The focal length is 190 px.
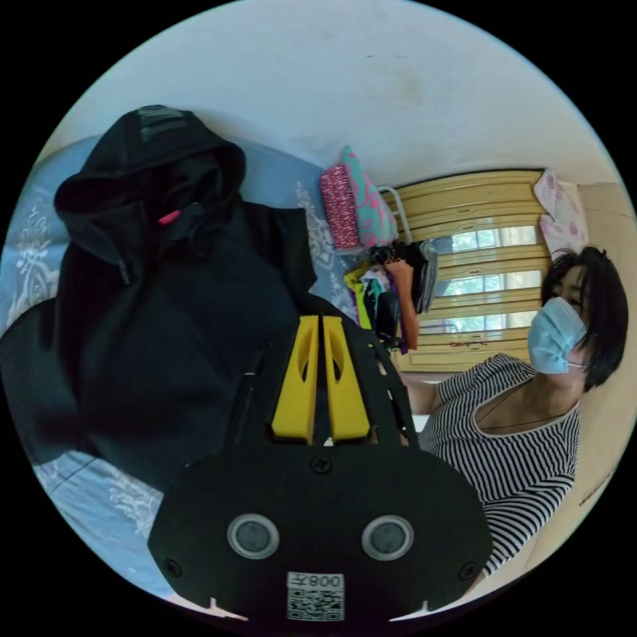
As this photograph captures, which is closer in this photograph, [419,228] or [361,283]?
[361,283]

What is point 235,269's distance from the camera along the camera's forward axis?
13.77 inches

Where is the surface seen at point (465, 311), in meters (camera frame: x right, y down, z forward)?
(1.358, -0.125, 1.443)

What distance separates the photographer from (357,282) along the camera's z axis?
81.8cm

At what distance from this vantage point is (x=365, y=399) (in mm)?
73

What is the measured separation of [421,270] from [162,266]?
3.858ft

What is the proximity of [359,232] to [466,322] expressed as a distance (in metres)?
1.525

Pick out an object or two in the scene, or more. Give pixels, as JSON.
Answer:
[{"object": "blue patterned bed", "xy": [119, 494]}]

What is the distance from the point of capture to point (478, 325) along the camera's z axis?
1424 mm

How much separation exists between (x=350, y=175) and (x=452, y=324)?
1.647m

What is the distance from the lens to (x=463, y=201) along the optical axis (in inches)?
40.66

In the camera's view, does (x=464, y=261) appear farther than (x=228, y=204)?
Yes

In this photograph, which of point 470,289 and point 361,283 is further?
point 470,289

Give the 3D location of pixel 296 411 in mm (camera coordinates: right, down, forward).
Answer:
(-10, 34, 68)

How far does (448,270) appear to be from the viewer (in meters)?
1.371

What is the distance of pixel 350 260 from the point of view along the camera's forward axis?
33.91 inches

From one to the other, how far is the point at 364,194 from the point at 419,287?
2.149 ft

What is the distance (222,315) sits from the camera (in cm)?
32.8
